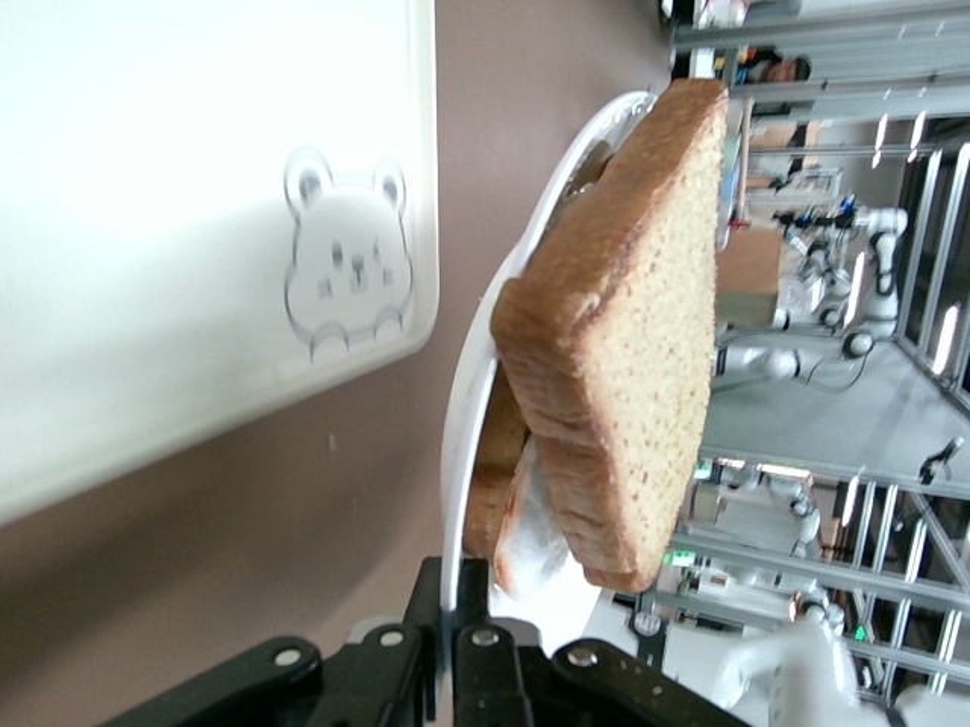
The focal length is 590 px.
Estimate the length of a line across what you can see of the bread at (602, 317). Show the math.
Real span ≈ 12.4 cm
Endpoints: (588, 579), (612, 158)
Span in pixels = √((612 − 588)² + (579 − 158)²) = 422 px
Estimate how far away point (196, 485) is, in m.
0.234
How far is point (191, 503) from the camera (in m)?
0.233
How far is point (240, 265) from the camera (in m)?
0.240
